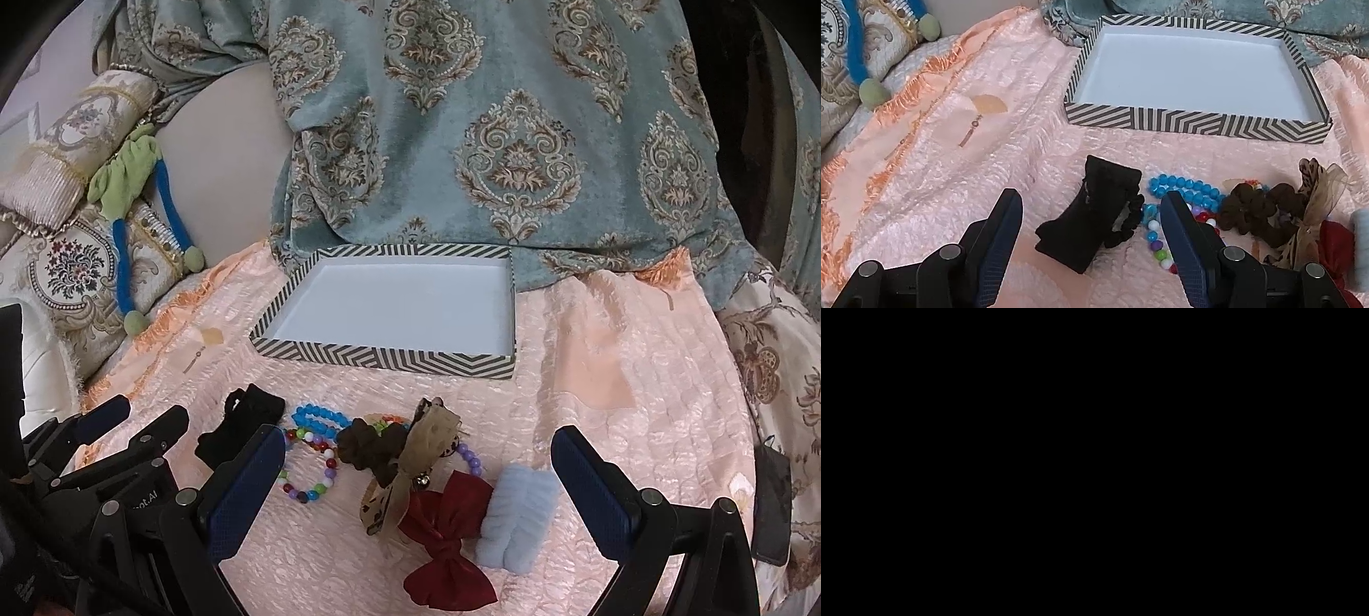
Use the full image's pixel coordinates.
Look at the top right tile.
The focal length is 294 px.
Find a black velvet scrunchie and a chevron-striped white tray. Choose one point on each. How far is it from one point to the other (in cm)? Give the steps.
Black velvet scrunchie: pixel (1089, 220), depth ≈ 23.0 cm
Chevron-striped white tray: pixel (1194, 120), depth ≈ 30.5 cm
Offset in the image plane ≈ 14.0 cm
Depth offset = 30.5 - 23.0 = 7.5 cm
Total distance = √(offset in the image plane² + depth offset²) = √(14.0² + 7.5²) = 15.9 cm
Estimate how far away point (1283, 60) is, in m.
0.397
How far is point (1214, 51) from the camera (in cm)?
42.6
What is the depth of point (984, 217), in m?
0.246
